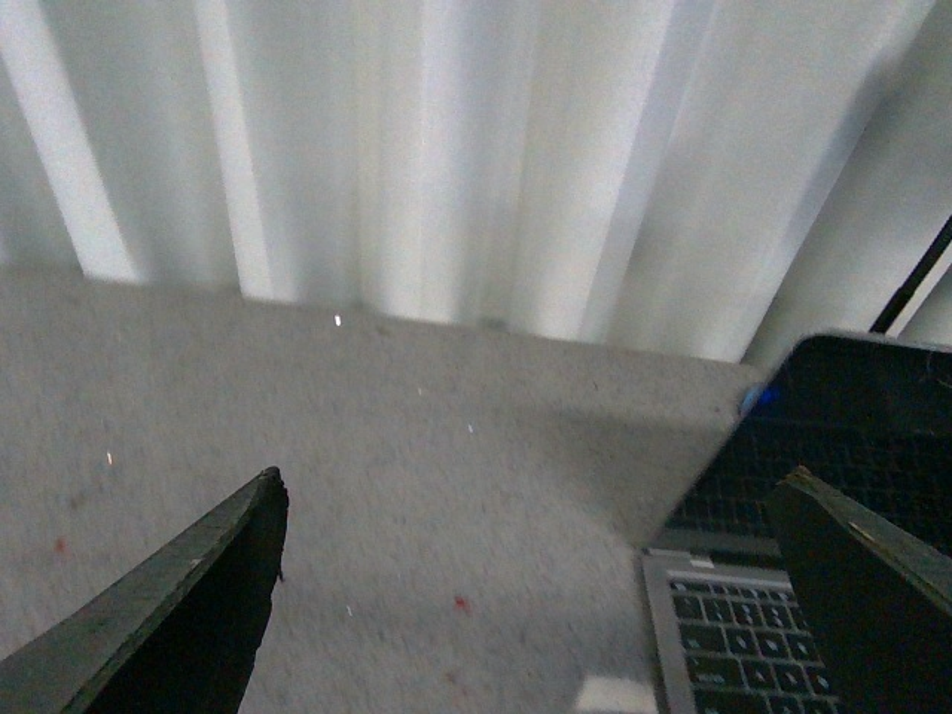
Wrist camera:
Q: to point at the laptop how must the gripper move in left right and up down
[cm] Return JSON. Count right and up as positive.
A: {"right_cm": 13.4, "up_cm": -24.2}
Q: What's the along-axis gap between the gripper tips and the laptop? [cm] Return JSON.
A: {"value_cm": 14.2}
